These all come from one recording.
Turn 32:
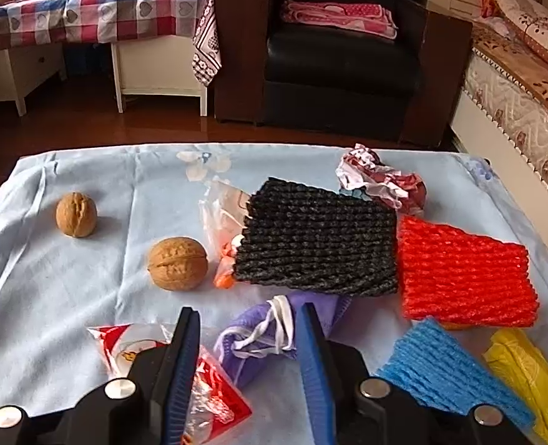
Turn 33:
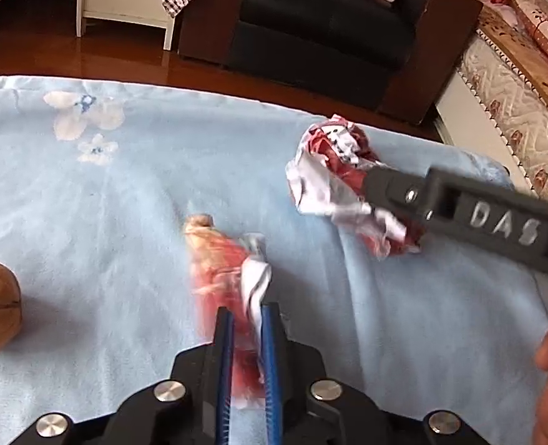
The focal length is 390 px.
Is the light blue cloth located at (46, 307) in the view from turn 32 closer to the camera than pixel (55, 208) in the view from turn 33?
No
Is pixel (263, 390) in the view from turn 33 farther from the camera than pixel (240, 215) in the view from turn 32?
No
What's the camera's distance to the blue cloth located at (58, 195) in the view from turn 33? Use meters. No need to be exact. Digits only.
0.17
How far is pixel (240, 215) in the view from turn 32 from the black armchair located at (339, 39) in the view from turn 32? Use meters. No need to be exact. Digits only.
1.22
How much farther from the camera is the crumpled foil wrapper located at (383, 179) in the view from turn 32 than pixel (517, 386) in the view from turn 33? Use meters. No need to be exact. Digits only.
0.16
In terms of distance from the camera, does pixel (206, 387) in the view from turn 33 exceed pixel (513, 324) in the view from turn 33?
No
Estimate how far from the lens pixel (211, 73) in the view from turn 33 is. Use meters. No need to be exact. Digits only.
1.20
